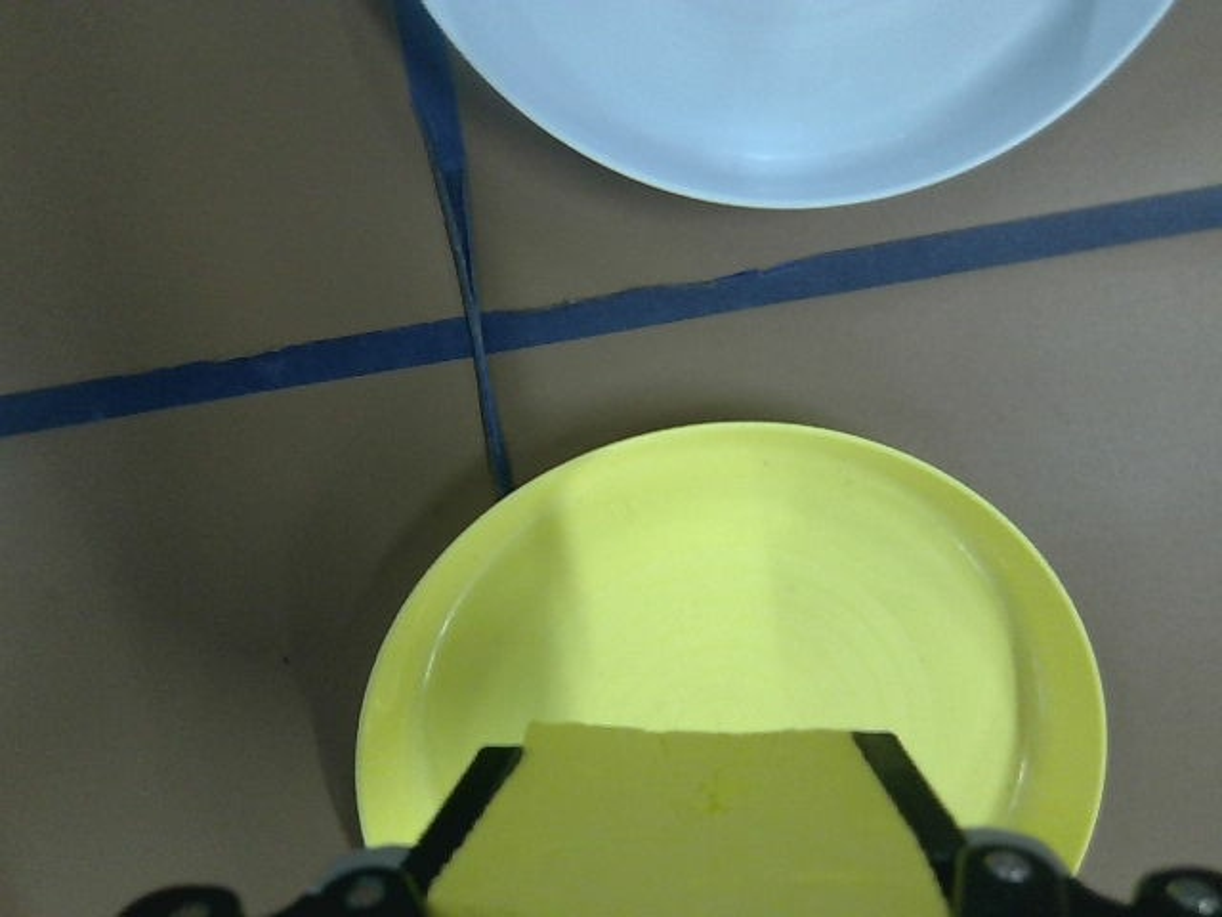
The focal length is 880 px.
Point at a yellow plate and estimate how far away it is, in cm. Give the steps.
Pixel: (728, 577)
Opposite edges: (392, 627), (1088, 650)
Size in the image = √((1088 − 392)² + (650 − 627)²) = 696 px
Real size ≈ 18.0 cm
Distance = focal length × real size ÷ size in the image = 880 × 18.0 ÷ 696 = 22.8 cm
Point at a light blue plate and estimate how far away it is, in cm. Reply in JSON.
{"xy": [757, 104], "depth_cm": 20.5}
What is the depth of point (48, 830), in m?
0.25
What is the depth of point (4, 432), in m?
0.23
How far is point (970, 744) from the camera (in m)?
0.24
